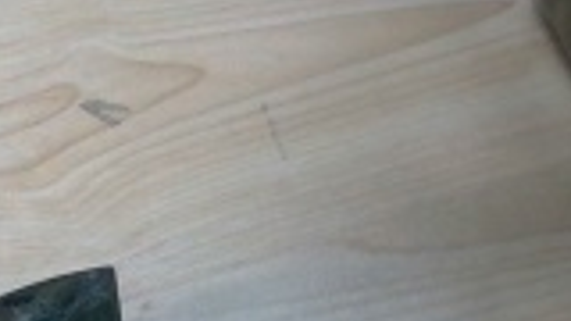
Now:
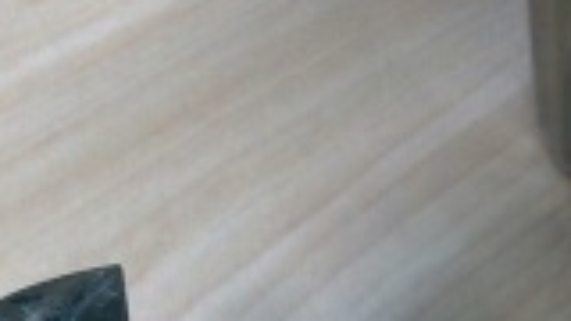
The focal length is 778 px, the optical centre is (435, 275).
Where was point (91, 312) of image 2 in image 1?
on the gripper
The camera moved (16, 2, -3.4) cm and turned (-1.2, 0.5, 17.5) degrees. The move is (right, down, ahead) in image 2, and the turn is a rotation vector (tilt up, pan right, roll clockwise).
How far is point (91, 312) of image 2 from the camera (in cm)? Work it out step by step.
In image 1: it moves with the camera, so can't triangulate
Depth ~ 7.8 cm
